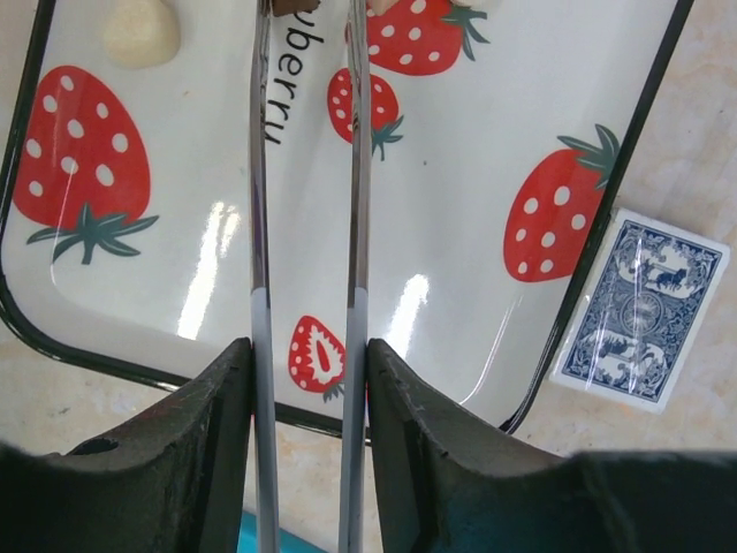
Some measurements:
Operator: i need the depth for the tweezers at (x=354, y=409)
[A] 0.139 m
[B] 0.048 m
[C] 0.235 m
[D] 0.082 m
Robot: [A] 0.139 m
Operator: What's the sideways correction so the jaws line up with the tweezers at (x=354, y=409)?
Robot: right by 0.012 m
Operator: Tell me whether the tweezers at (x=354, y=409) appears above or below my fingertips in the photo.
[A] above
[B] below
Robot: [B] below
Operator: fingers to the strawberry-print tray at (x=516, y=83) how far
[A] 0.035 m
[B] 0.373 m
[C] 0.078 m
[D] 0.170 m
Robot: [D] 0.170 m
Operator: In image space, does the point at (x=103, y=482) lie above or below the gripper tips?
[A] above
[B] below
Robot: [B] below
